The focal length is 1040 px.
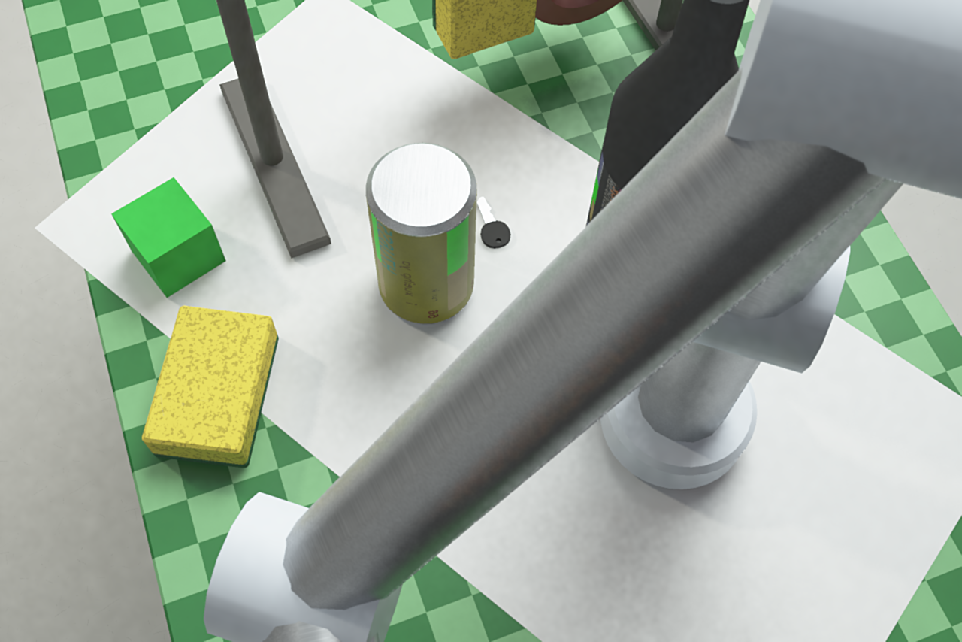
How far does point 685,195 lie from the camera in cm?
32.5

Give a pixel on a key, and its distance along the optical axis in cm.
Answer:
(492,228), 73.8 cm

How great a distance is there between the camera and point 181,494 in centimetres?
64.9

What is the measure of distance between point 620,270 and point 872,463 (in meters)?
0.400

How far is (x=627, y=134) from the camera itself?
1.787 feet

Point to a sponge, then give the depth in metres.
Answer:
(212, 387), 0.649 metres

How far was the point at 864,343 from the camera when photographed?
0.706 m

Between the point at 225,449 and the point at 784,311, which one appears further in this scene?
the point at 225,449

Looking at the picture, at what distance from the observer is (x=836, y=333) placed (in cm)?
71.0

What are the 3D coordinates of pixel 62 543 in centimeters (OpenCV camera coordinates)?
(-51.5, 27.4, 128.0)

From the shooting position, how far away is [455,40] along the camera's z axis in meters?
0.725

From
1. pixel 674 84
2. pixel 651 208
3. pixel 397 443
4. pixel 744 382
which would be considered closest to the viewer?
pixel 651 208

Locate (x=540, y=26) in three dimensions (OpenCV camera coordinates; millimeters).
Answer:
(48, -235, 828)

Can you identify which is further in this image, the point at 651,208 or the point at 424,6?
the point at 424,6

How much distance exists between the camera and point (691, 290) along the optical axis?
0.336 m

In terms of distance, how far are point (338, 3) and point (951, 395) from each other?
0.544 meters

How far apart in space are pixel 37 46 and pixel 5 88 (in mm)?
887

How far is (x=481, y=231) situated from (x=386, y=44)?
188 millimetres

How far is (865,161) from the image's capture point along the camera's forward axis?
29.9 centimetres
